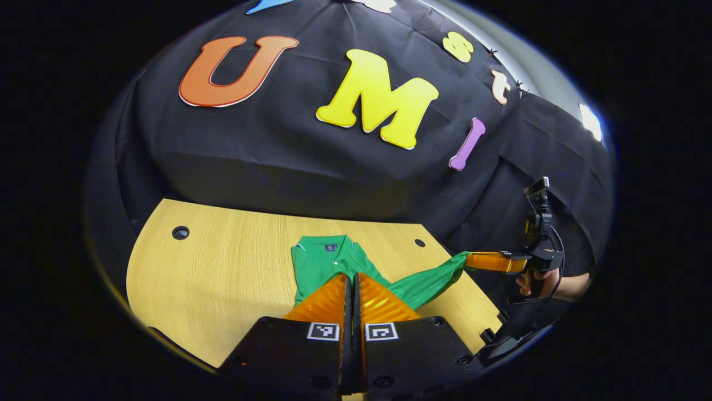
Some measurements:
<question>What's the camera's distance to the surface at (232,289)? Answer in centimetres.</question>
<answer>24.8 centimetres</answer>
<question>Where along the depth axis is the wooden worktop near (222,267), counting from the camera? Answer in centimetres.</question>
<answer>28.2 centimetres</answer>
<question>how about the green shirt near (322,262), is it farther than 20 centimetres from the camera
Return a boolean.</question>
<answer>True</answer>
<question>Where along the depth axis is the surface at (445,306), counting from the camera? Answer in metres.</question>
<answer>0.377 metres</answer>
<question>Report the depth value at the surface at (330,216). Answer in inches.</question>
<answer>23.8 inches</answer>
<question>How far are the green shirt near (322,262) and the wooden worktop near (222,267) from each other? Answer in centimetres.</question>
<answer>24.5 centimetres</answer>
